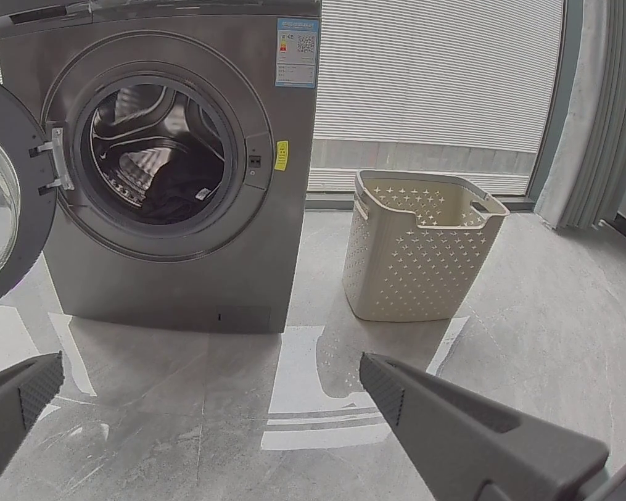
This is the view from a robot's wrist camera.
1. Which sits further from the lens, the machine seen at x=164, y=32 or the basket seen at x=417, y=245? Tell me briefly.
The basket, by depth.
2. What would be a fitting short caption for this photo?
Open washing machine beside a laundry basket
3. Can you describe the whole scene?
A dark grey front-loading washing machine stands with its round door open and dark fabric inside. To its right, a beige perforated basket sits on a shiny grey tiled floor in front of a large window with a curtain at the side. Parts of a gripper show at the lower edges.
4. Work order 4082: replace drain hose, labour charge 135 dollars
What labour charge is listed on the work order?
The labour charge listed is 135 dollars.
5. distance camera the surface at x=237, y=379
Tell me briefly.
Around 0.702 metres.
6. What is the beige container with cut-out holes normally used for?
It is normally used for holding or carrying laundry.
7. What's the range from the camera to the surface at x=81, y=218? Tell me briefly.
Around 0.541 metres.
